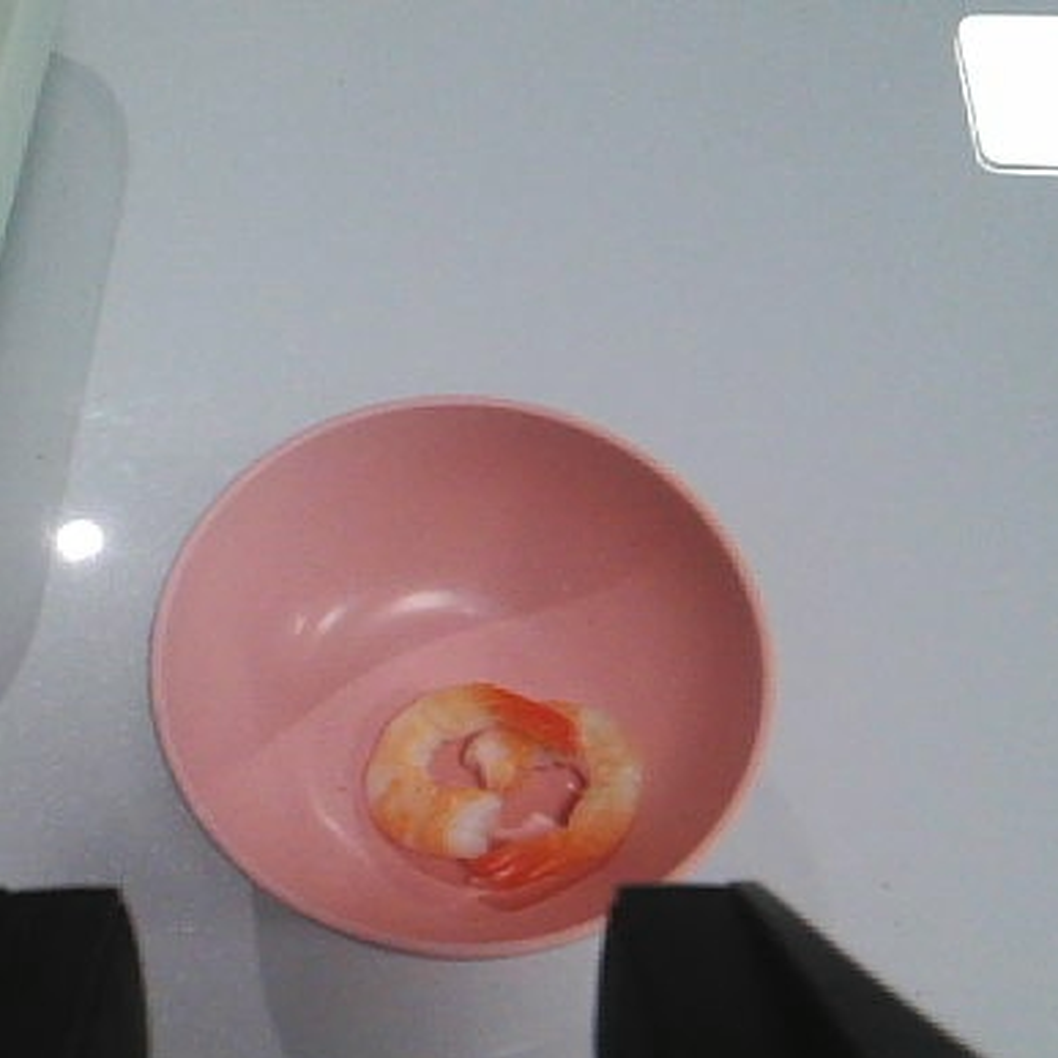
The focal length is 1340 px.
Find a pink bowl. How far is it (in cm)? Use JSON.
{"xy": [422, 545], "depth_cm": 34.2}
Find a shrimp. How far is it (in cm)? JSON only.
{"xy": [436, 818], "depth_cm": 32.1}
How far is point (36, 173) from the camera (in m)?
0.445
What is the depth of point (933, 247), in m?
0.418
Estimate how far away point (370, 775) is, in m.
0.329
